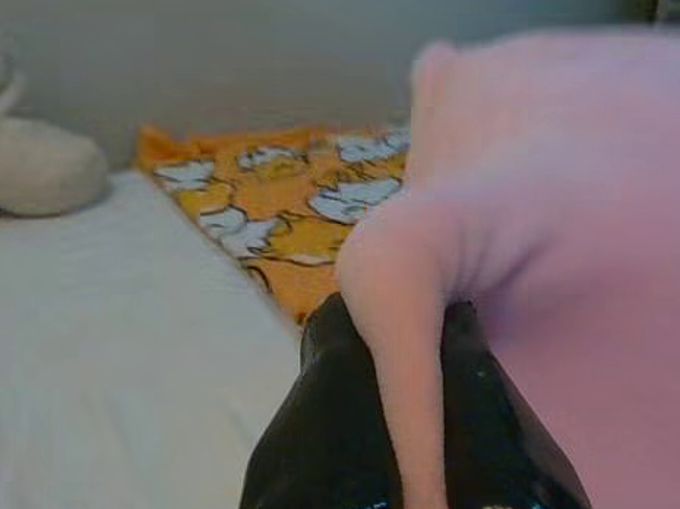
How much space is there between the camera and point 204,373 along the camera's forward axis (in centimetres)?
52.6

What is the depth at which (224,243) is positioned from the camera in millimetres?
770

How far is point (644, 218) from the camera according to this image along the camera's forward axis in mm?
111

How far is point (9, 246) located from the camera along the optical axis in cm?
82.7

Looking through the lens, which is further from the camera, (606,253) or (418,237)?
(606,253)

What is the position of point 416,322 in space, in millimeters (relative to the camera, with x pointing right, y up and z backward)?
(9, -8, -70)

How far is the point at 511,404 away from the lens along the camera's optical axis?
6.2 cm

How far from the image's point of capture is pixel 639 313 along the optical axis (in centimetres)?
10.4

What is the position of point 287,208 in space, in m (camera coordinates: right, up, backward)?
(-0.076, 0.066, -0.856)

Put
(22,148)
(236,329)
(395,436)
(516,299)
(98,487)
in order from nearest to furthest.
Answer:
1. (395,436)
2. (516,299)
3. (98,487)
4. (236,329)
5. (22,148)

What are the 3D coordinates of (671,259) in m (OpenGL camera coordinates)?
(0.061, -0.001, -0.108)

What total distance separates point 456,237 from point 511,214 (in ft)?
0.06

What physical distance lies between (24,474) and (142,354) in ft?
0.51

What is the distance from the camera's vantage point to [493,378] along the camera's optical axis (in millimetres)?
65

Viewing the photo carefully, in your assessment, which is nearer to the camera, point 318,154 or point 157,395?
point 157,395

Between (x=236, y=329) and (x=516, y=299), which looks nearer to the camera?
(x=516, y=299)

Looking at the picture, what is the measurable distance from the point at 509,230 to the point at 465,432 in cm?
4.4

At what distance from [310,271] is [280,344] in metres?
0.13

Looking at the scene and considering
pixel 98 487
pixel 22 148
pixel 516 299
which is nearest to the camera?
pixel 516 299

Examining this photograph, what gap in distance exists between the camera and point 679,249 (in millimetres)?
109

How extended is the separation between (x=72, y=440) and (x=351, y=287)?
0.46 m

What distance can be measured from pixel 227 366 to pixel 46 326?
225mm

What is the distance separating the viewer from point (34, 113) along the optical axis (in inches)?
38.57
